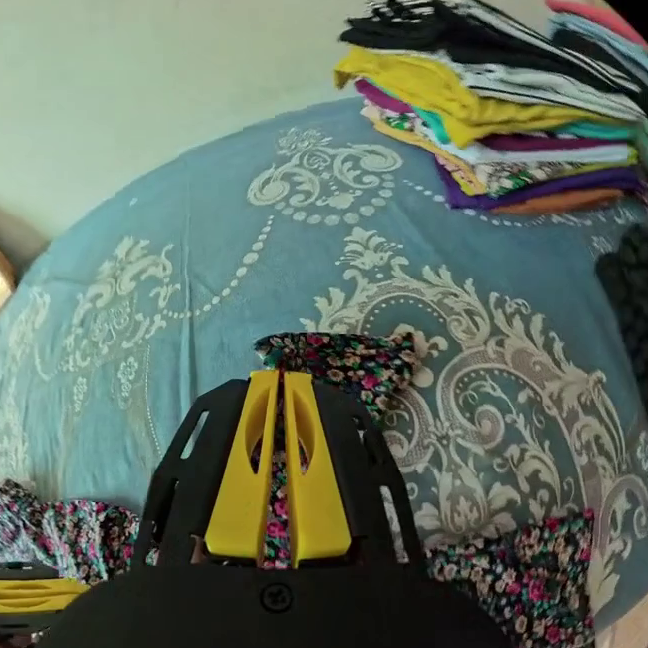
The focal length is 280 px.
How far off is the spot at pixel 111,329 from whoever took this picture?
13.2 inches

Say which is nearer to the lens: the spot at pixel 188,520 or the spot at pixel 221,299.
The spot at pixel 188,520

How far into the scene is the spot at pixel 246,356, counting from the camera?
10.5 inches

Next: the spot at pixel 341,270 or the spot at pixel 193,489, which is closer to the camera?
The spot at pixel 193,489

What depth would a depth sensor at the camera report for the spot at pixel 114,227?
18.8 inches

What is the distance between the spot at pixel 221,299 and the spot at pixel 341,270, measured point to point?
5.4 inches

